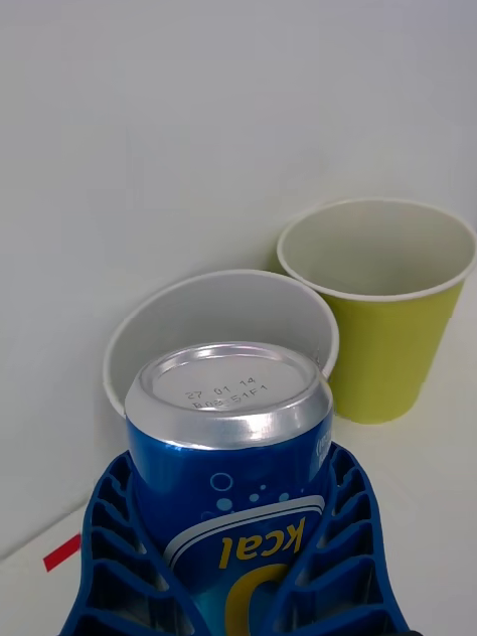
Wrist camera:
**Give me the range from the camera to the point at (x=372, y=425). (in centimeters)**
Its depth is about 53.1 cm.

**Give me the range from the camera to the gray bin @ (x=224, y=318). (in centimeters)**
Its depth is about 45.2 cm.

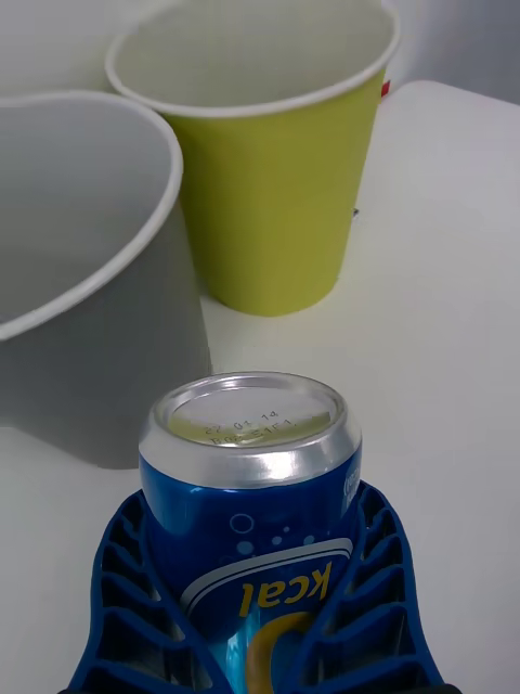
**Give me the range from the camera to the point at (x=73, y=221). (in centimeters)**
Its depth is about 34.6 cm.

**Give me the range from the camera to the point at (x=120, y=282). (in centimeters)**
Its depth is about 20.1 cm.

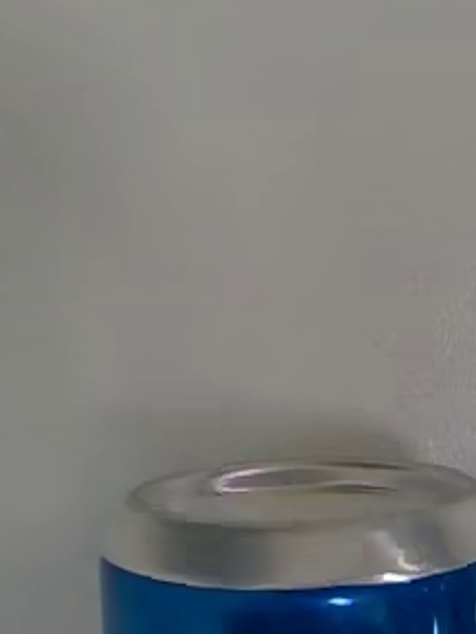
**Give me the range from the camera to the point at (x=222, y=273). (in centimeters)**
Its depth is about 14.5 cm.

**Give me the range from the camera to the point at (x=281, y=632). (in centimeters)**
Its depth is about 8.9 cm.

